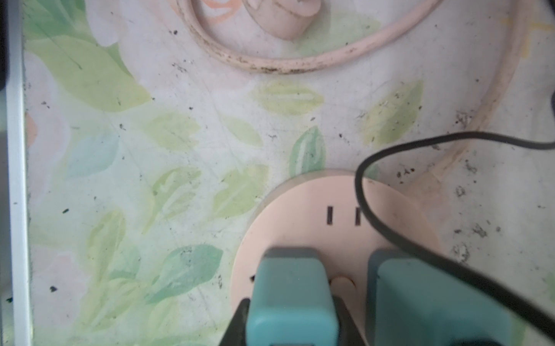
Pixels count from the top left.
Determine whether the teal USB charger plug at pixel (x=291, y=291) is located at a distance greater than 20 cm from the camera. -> no
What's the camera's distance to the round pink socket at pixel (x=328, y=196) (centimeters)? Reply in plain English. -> Roughly 11.4 cm from the viewpoint.
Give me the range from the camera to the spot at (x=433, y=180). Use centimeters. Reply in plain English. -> Looks like 14.0 cm.
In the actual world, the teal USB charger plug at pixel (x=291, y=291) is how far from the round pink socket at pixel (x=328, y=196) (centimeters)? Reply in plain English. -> The distance is about 4.5 cm.
